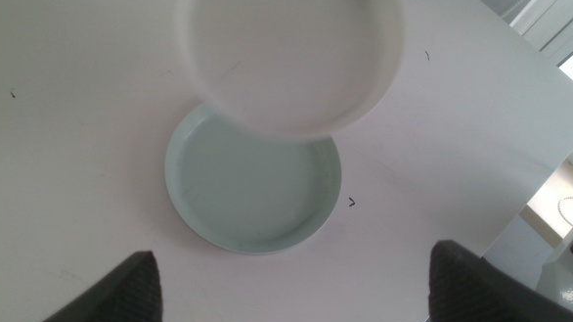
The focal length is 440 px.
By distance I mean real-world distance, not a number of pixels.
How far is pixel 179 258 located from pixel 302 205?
0.459 ft

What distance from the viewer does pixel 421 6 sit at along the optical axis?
683 mm

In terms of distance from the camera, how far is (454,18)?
2.239 feet

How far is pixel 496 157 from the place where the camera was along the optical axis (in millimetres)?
566

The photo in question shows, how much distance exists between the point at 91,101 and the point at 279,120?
0.850 ft

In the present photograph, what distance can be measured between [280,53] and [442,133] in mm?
290

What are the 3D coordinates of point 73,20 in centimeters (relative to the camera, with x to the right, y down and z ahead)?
(-26.5, -17.6, 55.6)

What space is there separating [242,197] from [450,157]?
0.875ft

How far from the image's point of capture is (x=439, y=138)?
0.565 meters

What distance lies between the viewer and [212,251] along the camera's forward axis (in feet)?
1.467

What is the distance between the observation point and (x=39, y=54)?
52.3 centimetres

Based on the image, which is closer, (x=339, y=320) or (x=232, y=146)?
(x=339, y=320)

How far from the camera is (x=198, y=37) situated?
1.213ft

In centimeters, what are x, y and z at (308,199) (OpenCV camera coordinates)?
(2.4, 4.2, 48.5)

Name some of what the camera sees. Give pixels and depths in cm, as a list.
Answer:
- white bowl (288, 58): 37.2 cm
- green bowl (254, 186): 48.4 cm

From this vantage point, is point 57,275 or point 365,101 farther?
point 57,275

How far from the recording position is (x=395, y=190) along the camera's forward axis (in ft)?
1.697

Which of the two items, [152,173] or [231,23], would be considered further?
[152,173]
